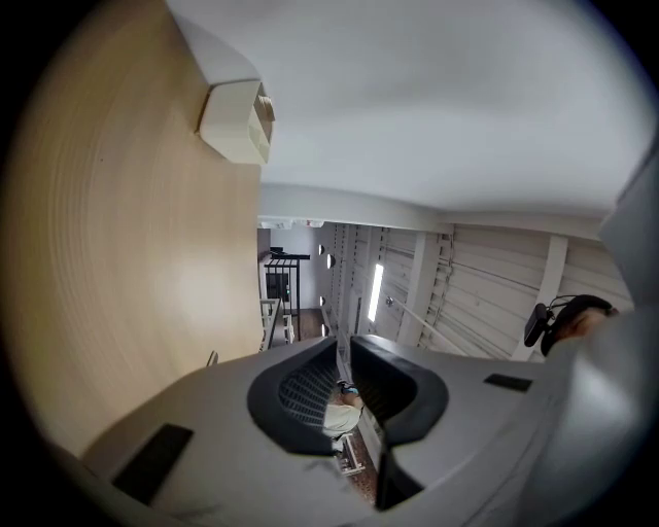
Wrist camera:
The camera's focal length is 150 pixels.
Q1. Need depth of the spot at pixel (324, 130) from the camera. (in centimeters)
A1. 40cm.

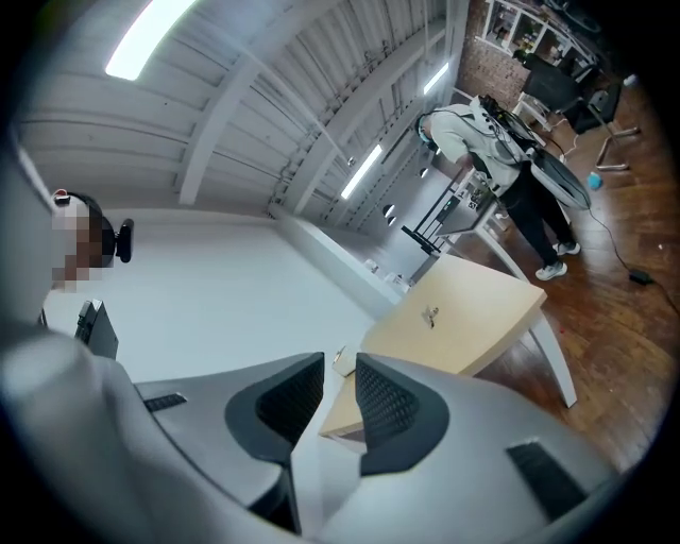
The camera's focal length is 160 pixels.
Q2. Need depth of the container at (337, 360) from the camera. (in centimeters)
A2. 85cm.

